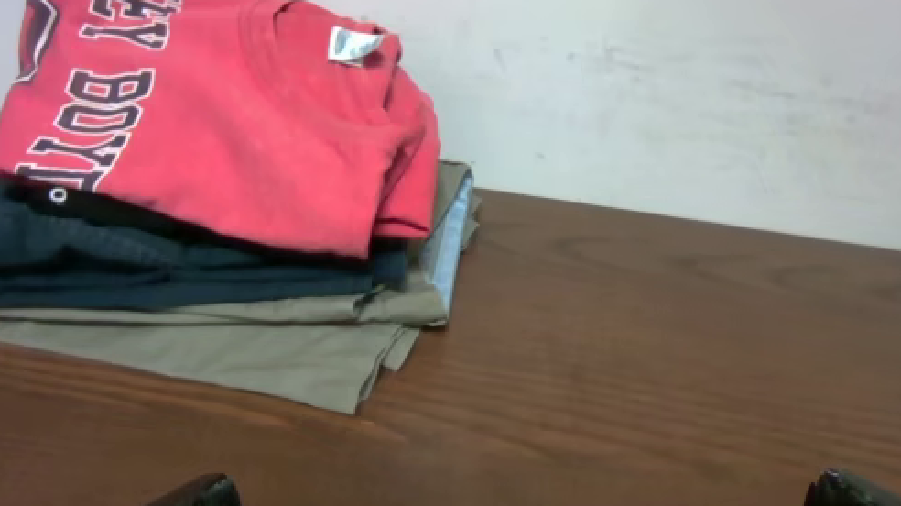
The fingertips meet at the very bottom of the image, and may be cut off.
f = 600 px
Q1. How far does the arm still need to advance before the fingertips are even with the navy garment at pixel (22, 257)? Answer in meters. Format: JSON
A1. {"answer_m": 0.227}

Q2. Which way in the onboard image, up or down, gets the tool pointing at the cloth at pixel (185, 110)? Format: JSON
A2. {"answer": "up"}

Q3. How far must the arm move sideways so the gripper is aligned with the navy garment at pixel (22, 257)? Answer in meters. Format: JSON Positive means right.
A3. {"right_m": -0.277}

Q4. Is the cloth at pixel (185, 110) positioned to the left or right of the gripper in this frame? Format: JSON
A4. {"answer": "left"}

Q5. How deep is the cloth at pixel (185, 110) relative to the fingertips, in the gripper's pointing direction? Answer in meters. Format: JSON
A5. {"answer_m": 0.271}

